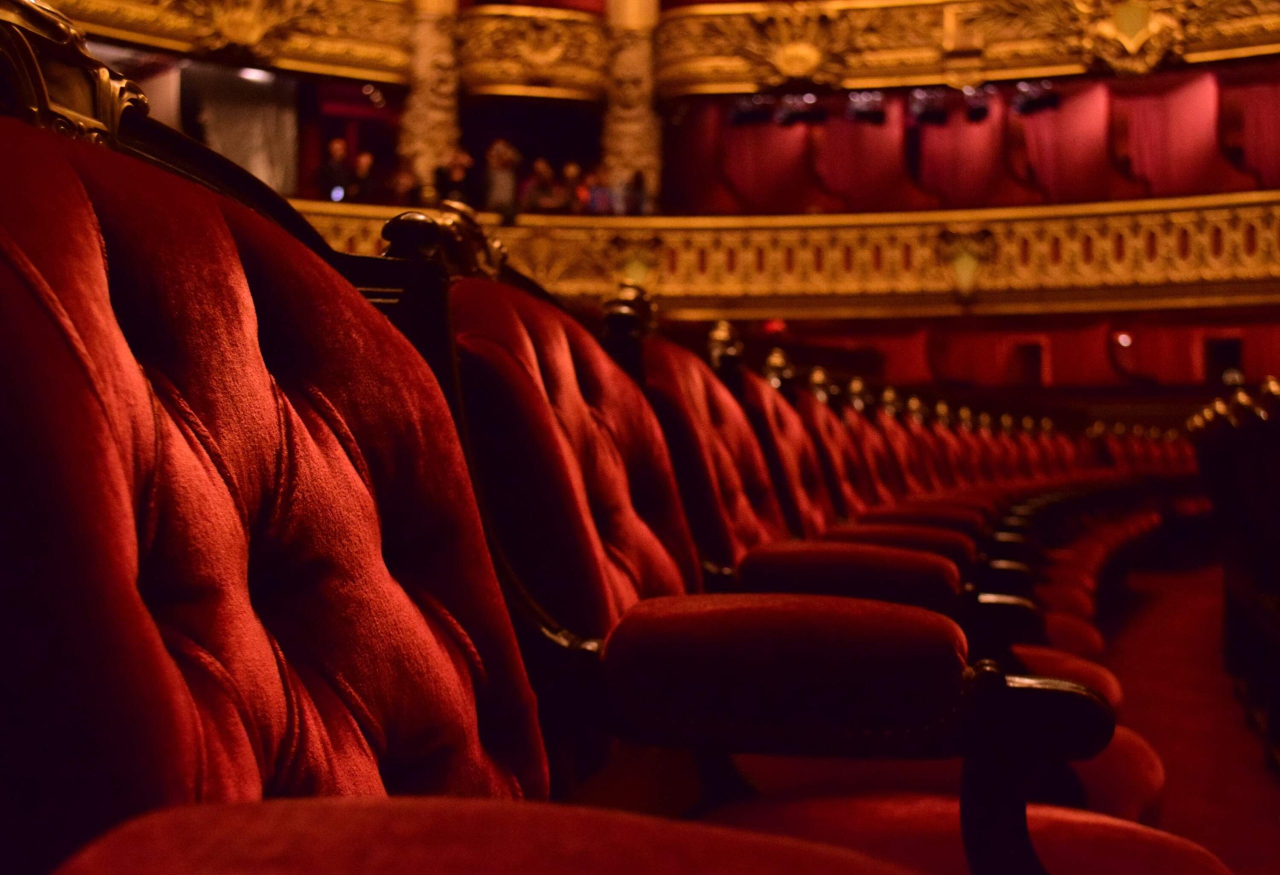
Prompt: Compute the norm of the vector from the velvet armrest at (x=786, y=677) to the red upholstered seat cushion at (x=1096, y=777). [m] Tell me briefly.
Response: Around 0.33 m.

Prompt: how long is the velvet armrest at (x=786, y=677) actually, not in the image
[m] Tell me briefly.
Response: It comes to about 0.30 m.

